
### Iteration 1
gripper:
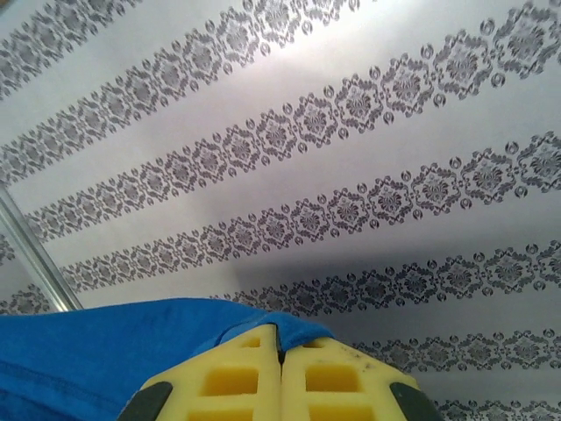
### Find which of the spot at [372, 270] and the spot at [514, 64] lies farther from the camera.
The spot at [372, 270]


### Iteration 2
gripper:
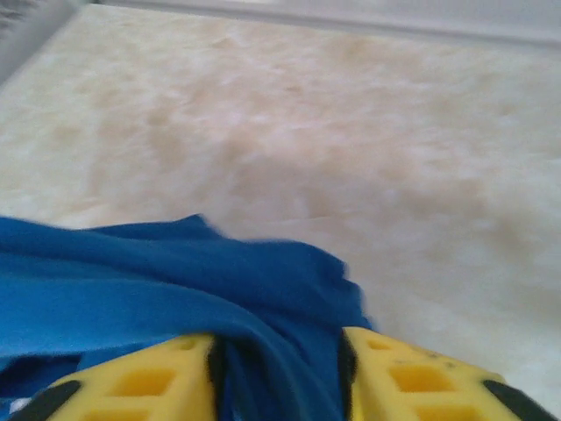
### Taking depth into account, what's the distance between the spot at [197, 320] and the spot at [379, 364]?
4.7 centimetres

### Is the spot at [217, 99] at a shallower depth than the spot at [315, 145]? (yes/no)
No

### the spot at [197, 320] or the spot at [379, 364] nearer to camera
The spot at [379, 364]

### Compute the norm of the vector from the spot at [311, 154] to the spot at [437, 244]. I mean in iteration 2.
15.2 centimetres

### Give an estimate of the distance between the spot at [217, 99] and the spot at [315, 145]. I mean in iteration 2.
15.7 centimetres

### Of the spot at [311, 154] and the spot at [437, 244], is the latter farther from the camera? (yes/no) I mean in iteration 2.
No

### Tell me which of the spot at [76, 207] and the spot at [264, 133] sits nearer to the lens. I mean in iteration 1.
The spot at [264, 133]

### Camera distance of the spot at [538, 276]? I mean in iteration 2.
26.1 centimetres

